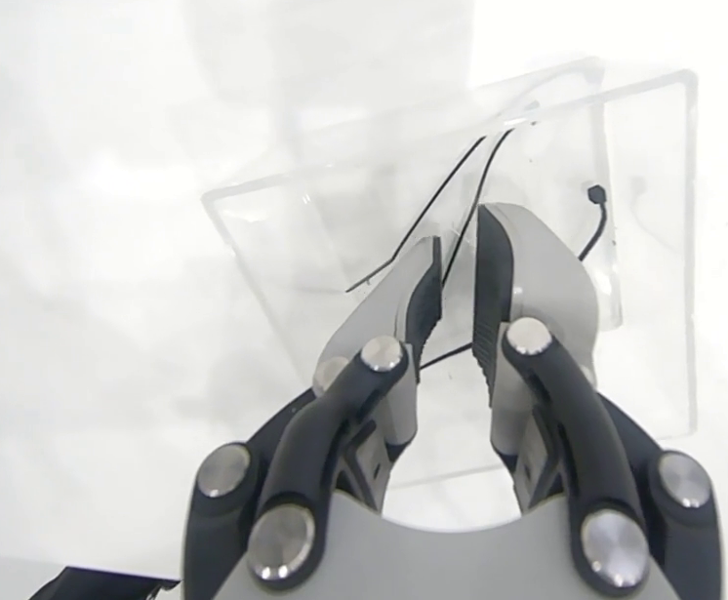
Q1. Pixel (104, 454) is how far from the camera (meters)? Leave out the unit.
A1. 0.212

Q2. Which of pixel (621, 155) and pixel (612, 381) is at the front, depth-wise?
A2. pixel (621, 155)

Q3. How far into the scene is pixel (464, 78), counting from the camera (meters)? Leave out the unit.
A3. 0.105

Q4. Can you tell how much farther the camera is from pixel (290, 51) than from pixel (633, 528) (meters)? Leave out the unit.
A4. 0.053

Q5. What's the straight distance from pixel (612, 381) over to pixel (633, 528) (meters)? Leave out the unit.
A5. 0.112

